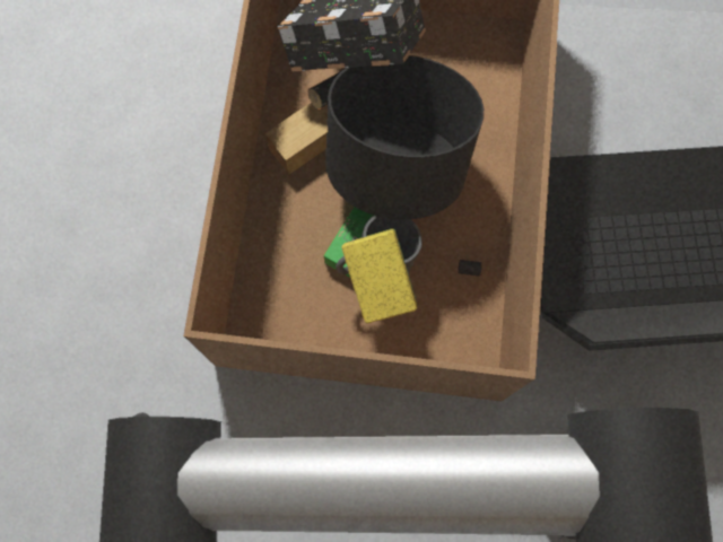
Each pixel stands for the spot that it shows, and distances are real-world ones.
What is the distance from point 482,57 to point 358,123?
0.243 metres

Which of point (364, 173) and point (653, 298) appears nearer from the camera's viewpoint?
point (364, 173)

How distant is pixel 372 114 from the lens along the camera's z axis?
3.909 feet

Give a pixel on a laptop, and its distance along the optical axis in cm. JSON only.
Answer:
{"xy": [667, 251], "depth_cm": 119.5}

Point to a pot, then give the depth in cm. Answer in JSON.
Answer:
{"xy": [403, 124], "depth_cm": 120.4}

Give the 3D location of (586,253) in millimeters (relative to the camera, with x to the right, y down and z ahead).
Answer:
(321, -25, 1193)

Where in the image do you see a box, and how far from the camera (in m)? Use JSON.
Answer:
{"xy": [350, 33], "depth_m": 1.061}

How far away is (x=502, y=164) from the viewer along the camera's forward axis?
4.064ft

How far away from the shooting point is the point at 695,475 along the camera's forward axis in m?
0.571

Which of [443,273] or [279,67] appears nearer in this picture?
[443,273]

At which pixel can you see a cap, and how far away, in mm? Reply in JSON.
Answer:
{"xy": [469, 268], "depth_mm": 1175}

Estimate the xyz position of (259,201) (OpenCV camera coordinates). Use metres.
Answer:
(-0.150, -0.102, 1.221)

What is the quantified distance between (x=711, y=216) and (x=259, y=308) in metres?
0.662

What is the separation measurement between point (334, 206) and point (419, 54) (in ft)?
0.914

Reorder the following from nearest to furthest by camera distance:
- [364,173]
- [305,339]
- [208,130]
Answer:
[364,173] < [305,339] < [208,130]

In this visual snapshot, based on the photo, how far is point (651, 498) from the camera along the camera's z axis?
1.833ft

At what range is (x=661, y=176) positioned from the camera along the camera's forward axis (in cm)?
122.6

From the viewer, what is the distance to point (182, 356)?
3.813 ft

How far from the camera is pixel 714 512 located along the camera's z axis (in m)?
1.113

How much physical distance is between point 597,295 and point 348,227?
0.362 meters

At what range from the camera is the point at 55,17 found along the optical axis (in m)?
1.302
